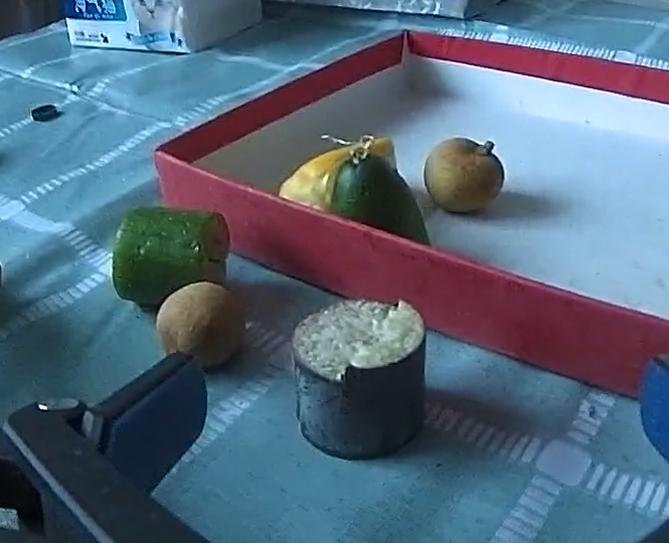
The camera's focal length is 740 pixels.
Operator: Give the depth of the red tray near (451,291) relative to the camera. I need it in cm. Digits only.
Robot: 21.8
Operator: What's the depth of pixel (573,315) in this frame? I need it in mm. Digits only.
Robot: 193
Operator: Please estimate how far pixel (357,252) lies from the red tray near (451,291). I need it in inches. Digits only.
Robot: 1.3
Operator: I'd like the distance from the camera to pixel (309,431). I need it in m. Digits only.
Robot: 0.200
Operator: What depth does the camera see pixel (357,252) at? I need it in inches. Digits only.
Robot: 9.2
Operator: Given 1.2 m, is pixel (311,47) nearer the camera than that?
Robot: Yes
